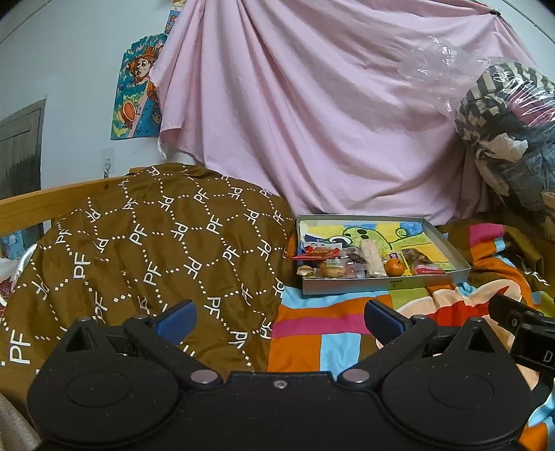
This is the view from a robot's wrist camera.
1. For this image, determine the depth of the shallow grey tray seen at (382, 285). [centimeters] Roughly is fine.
43 cm
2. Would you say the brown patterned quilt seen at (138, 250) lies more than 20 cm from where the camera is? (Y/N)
Y
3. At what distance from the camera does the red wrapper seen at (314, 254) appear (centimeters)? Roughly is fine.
47 cm
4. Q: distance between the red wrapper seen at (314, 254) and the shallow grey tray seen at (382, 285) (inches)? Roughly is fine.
5 in
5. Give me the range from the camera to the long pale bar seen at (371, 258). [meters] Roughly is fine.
0.47 m
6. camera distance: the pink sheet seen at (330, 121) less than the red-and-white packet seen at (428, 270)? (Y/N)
N
